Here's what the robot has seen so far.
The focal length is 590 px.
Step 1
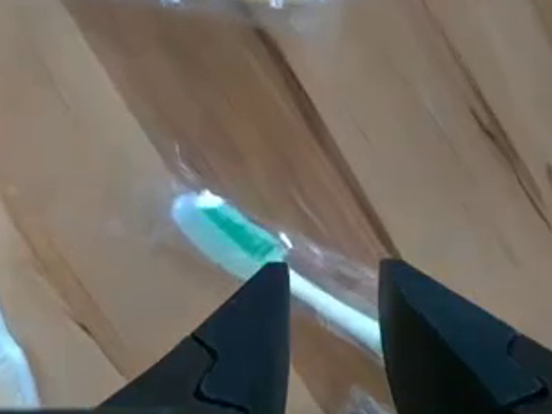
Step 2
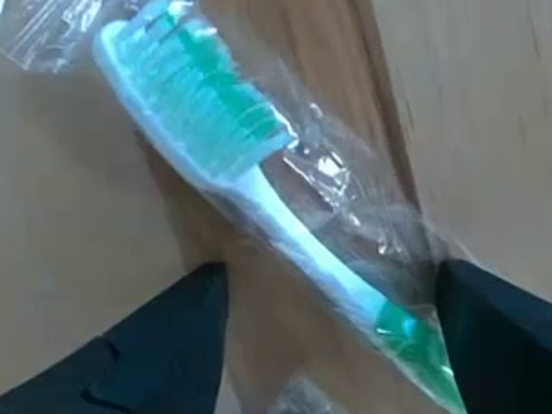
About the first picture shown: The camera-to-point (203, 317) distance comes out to 16.5 cm.
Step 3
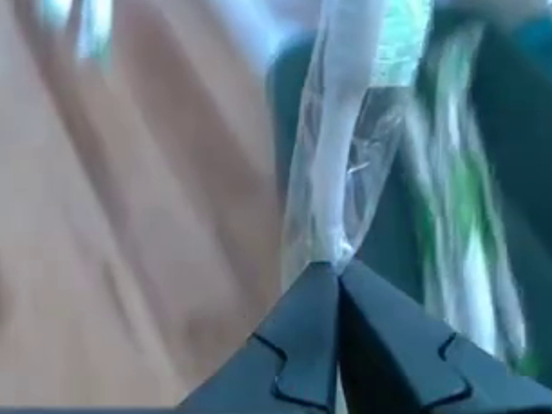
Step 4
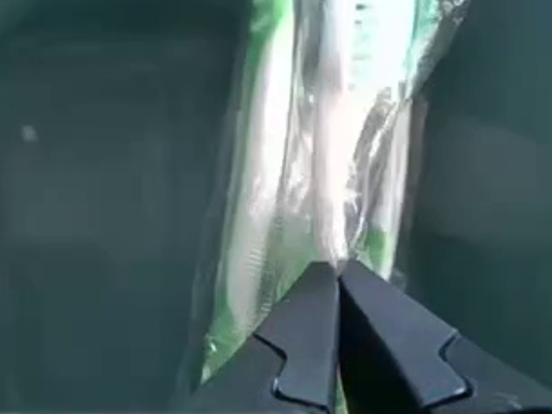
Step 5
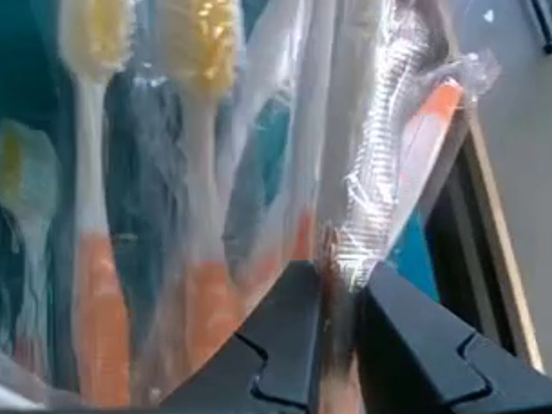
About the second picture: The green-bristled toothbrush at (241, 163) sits 8.4 cm from the camera.
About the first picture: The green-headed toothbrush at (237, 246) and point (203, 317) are 2.5 cm apart.
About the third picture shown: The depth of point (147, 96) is 35.8 cm.
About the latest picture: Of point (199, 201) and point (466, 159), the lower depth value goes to point (199, 201).
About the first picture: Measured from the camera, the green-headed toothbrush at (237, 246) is 15.3 cm away.
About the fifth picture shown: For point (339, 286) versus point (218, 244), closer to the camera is point (339, 286).
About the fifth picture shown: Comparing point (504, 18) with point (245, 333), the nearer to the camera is point (245, 333).
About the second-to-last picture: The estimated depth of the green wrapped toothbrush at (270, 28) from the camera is 12.2 cm.
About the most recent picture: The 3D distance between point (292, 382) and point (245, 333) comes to 1.3 cm.
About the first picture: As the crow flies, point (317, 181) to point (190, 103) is 3.7 cm.
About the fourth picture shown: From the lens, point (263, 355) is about 6.9 cm away.
